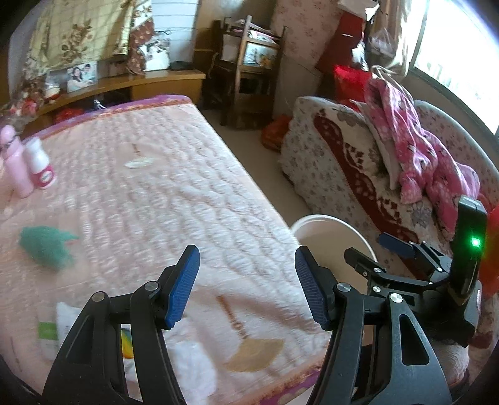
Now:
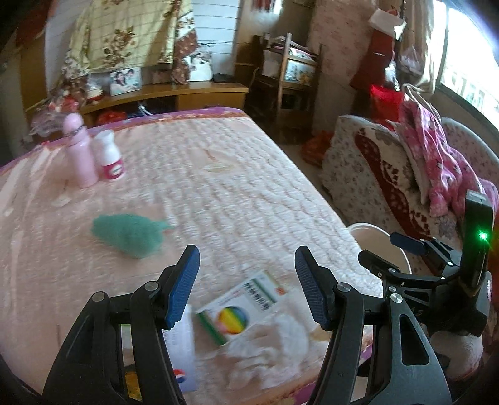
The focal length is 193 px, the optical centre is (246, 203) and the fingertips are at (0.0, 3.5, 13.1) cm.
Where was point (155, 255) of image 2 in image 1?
[67, 267]
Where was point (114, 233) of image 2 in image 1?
[31, 246]
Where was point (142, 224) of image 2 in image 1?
[48, 236]
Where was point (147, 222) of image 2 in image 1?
[53, 234]
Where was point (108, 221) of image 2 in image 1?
[26, 234]
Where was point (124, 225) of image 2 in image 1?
[36, 237]
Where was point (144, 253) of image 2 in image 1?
[55, 266]
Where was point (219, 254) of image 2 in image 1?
[124, 265]
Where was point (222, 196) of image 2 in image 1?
[137, 196]
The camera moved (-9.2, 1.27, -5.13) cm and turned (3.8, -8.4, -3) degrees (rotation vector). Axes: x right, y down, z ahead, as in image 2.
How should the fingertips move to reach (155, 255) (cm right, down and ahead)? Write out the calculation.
In image 1: (67, 267)
Lens distortion: too large to triangulate
Estimated depth ≈ 25.0 cm
Right of the camera ≈ -13.2 cm
Down from the camera ≈ 7.6 cm
Offset = (right, down, depth) − fingertips = (-13.2, 7.6, 25.0) − (0.0, 3.5, 13.1) = (-13.2, 4.1, 11.9) cm
Would the fingertips close on that exact spot? no
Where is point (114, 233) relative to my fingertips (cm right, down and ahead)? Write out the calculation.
In image 1: (31, 246)
Lens distortion: too large to triangulate
Estimated depth ≈ 21.6 cm
Right of the camera ≈ -18.1 cm
Down from the camera ≈ 4.1 cm
Offset = (right, down, depth) − fingertips = (-18.1, 4.1, 21.6) − (0.0, 3.5, 13.1) = (-18.1, 0.6, 8.5) cm
Would the fingertips close on that exact spot? no
